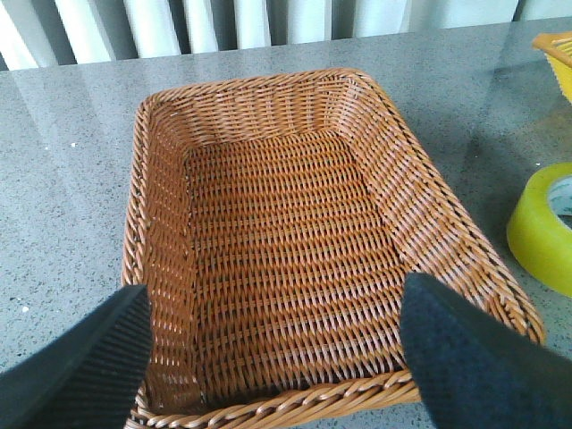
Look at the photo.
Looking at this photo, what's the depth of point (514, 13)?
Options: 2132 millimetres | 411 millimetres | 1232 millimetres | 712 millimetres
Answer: 712 millimetres
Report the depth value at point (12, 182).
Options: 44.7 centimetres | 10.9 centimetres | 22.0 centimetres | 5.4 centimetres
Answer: 44.7 centimetres
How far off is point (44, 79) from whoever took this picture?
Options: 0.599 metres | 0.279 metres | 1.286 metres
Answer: 0.599 metres
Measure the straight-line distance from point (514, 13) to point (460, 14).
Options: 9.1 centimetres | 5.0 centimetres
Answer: 9.1 centimetres
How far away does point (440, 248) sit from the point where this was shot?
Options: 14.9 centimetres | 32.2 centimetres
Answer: 32.2 centimetres
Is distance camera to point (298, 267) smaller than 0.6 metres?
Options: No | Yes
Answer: Yes
